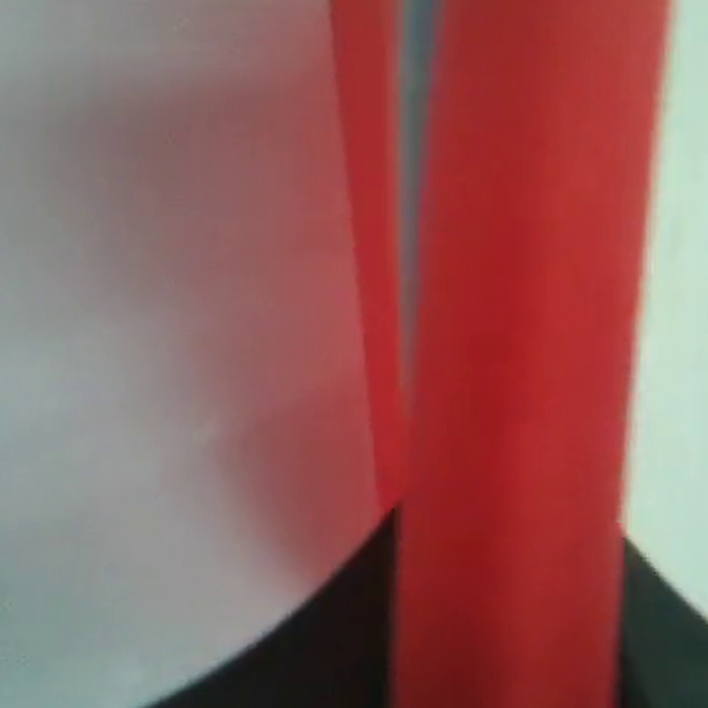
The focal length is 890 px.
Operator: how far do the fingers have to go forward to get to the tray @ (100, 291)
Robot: about 2.1 centimetres
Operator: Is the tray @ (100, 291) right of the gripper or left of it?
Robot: left
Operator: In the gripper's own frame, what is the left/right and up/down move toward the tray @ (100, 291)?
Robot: 5.5 centimetres to the left / 3.3 centimetres up
